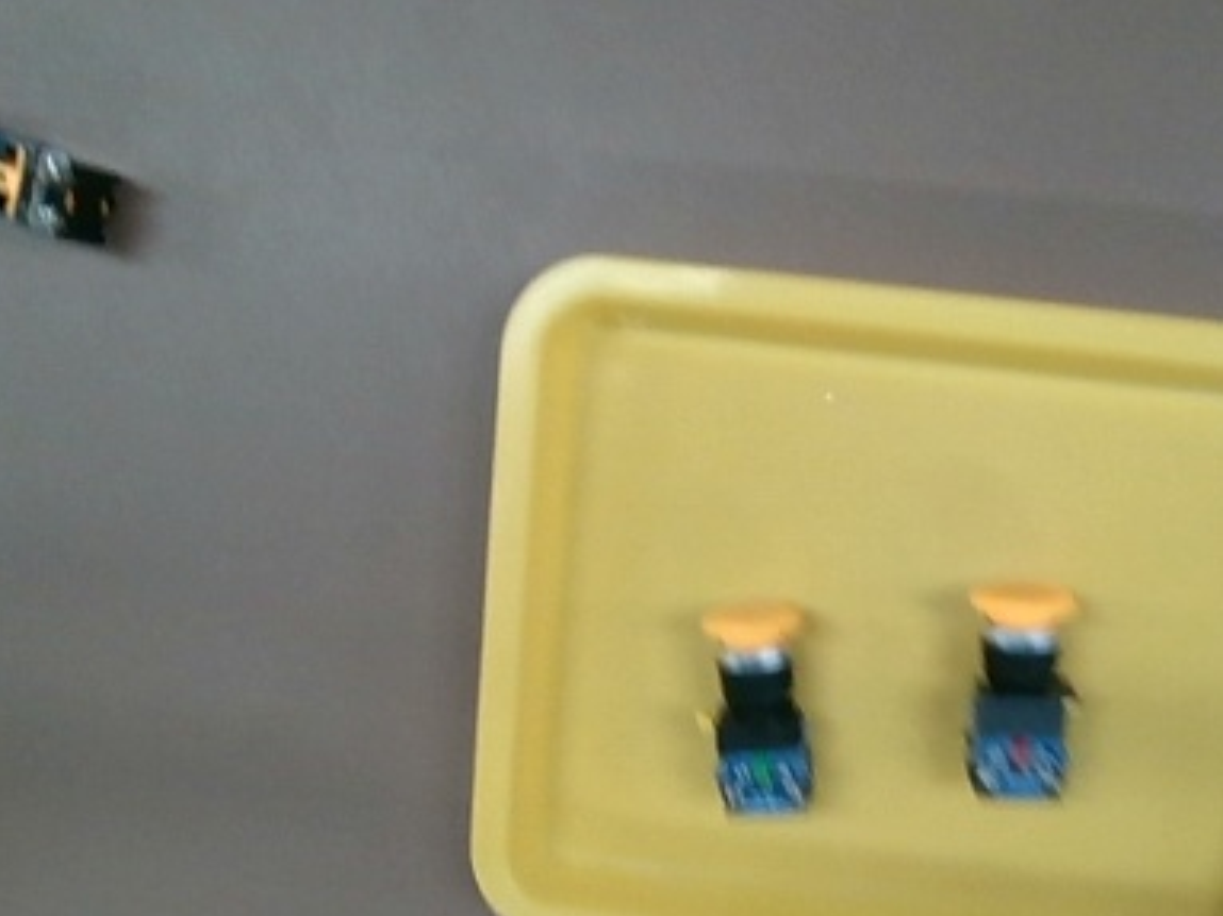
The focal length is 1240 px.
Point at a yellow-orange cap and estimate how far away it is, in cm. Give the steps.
Location: (1013, 604)
Edge pixels: (975, 608), (1077, 608)
Size in pixels = 1077 - 975 = 102 px
Physical size ≈ 3.7 cm
Distance from the camera = focal length * physical size / size in pixels = 1240 * 3.7 / 102 = 45.0 cm
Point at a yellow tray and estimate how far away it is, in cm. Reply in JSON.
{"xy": [857, 451], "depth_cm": 47.2}
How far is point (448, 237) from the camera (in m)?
0.468
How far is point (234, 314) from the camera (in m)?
0.480
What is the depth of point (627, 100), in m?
0.452
